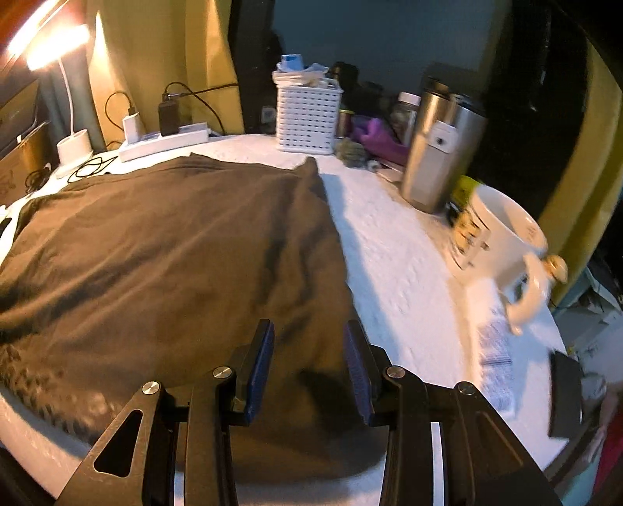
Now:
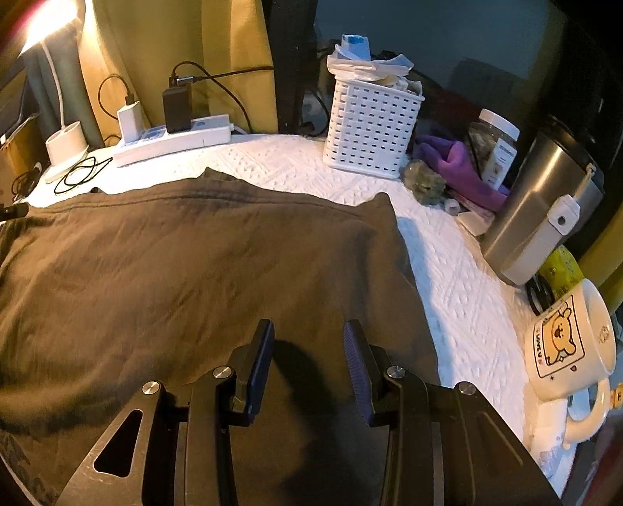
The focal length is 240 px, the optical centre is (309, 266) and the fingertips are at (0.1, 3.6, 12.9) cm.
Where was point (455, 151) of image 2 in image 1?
[372, 125]
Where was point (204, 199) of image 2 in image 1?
[186, 168]
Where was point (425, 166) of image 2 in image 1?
[351, 140]
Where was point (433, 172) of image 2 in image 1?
[356, 143]
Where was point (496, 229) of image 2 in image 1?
[406, 171]
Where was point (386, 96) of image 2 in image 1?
[312, 94]
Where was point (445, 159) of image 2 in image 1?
[367, 133]
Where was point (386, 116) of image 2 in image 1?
[314, 108]
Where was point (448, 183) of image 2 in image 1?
[371, 151]
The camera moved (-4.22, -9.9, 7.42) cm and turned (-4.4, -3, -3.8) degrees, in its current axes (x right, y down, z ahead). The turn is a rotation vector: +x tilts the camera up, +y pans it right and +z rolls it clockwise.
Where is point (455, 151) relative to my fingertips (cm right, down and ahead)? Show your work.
Match in image 1: (372, 125)
Lens distortion: too large to triangulate
Depth by eye ≈ 21.7 cm
Right of the camera ≈ 16.8 cm
Down from the camera ≈ -13.3 cm
From the fingertips = (right, down, depth) − fingertips = (16.8, -13.3, 21.7) − (0.1, 3.6, 12.9) = (16.7, -16.9, 8.8) cm
Would the fingertips close on that exact spot? no
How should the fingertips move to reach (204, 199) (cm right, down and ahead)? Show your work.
Match in image 1: (186, 168)
Lens distortion: too large to triangulate
Depth by eye ≈ 19.4 cm
Right of the camera ≈ -9.4 cm
Down from the camera ≈ -6.0 cm
From the fingertips = (right, down, depth) − fingertips = (-9.4, -6.0, 19.4) − (0.1, 3.6, 12.9) = (-9.5, -9.6, 6.5) cm
Would the fingertips close on that exact spot? no
